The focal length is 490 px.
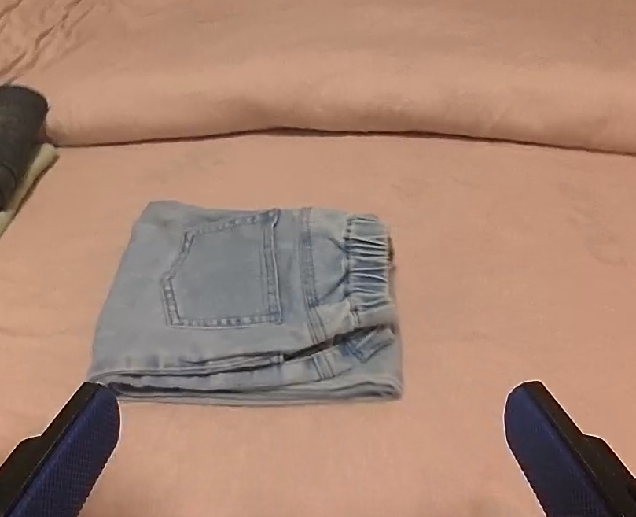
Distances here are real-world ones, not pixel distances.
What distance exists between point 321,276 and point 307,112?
23.8 cm

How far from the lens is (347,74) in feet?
1.773

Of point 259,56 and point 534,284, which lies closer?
point 534,284

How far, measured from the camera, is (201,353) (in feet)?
1.159

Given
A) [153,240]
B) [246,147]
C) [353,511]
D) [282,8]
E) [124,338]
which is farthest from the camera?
[282,8]

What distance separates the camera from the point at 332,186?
0.509 meters

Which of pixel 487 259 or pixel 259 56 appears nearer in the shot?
pixel 487 259

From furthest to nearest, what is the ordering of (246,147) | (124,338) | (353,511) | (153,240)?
(246,147)
(153,240)
(124,338)
(353,511)

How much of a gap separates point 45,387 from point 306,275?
244mm

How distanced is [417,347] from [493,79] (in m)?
0.333

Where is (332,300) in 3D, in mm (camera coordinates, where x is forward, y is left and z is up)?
(386, -11, -33)

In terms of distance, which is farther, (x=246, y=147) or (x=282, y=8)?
(x=282, y=8)

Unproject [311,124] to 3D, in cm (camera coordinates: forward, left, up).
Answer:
(56.5, 0.7, 15.7)

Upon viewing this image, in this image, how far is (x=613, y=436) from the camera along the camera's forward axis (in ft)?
0.905

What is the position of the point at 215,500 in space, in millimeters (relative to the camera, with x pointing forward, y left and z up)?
(285, 65, -157)

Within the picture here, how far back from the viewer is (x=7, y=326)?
0.402 metres

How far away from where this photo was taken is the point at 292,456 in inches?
12.04

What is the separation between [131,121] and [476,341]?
1.607 ft

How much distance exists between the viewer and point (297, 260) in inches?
16.55

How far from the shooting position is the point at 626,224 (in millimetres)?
429

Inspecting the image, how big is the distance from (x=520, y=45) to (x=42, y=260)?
2.147 ft

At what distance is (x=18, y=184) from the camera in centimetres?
54.5

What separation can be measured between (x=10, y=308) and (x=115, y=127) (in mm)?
285
